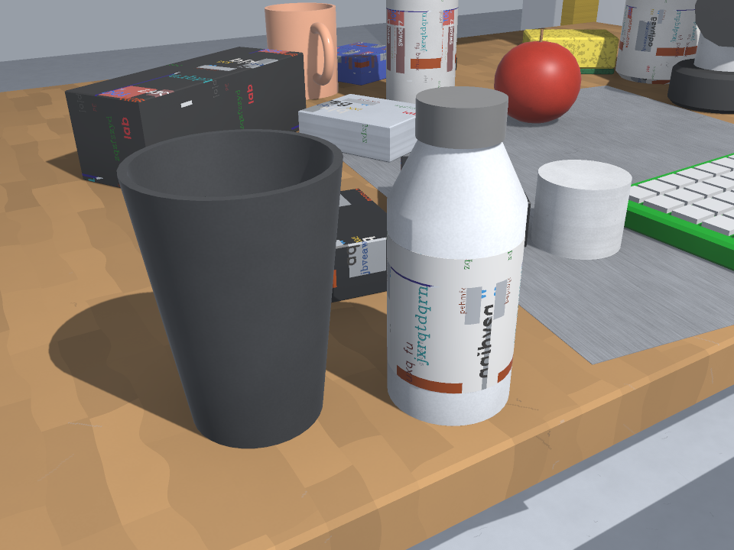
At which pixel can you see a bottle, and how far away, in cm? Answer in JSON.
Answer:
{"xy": [454, 260], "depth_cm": 22.9}

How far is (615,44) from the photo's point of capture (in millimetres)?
784

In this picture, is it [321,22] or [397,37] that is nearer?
[397,37]

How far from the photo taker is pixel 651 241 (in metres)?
0.402

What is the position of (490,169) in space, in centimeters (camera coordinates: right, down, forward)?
(4.0, -3.4, 22.5)

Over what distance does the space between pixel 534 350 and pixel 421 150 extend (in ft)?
0.388

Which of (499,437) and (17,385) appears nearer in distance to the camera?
(499,437)

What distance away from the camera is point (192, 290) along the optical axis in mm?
215

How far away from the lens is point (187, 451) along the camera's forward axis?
9.88 inches

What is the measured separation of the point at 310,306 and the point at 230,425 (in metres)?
0.053

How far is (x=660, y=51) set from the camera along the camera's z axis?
0.733 metres

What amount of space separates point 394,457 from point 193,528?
7.1 cm

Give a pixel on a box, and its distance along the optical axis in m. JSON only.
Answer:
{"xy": [184, 104], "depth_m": 0.483}

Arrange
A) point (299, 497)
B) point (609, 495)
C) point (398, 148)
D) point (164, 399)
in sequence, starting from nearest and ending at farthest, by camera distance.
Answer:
1. point (299, 497)
2. point (164, 399)
3. point (398, 148)
4. point (609, 495)

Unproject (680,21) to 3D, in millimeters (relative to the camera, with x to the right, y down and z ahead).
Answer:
(321, -259, 717)

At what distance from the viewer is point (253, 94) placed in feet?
1.791

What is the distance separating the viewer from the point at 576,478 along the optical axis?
42.53 inches

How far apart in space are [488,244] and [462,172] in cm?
2.5

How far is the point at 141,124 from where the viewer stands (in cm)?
45.3
